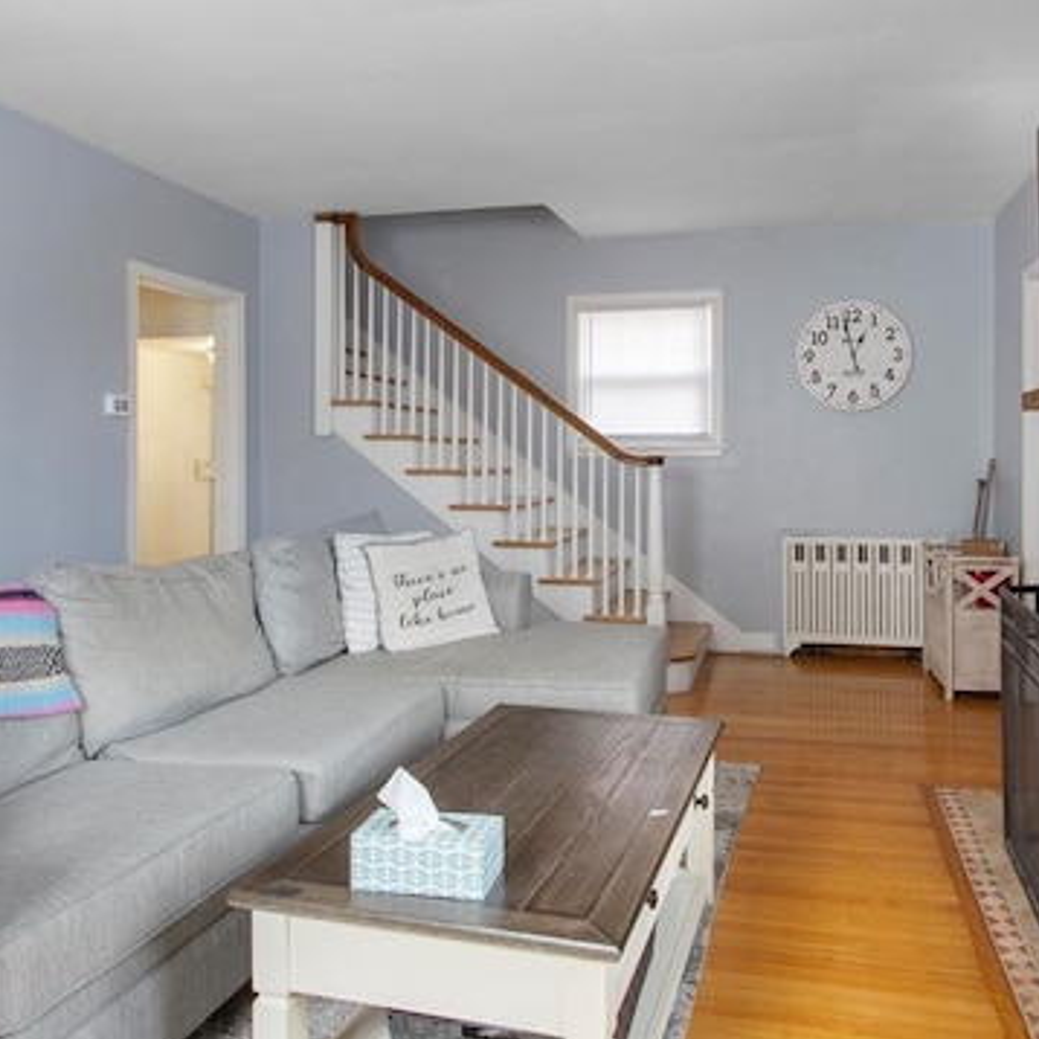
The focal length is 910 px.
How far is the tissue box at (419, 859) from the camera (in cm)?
136.2
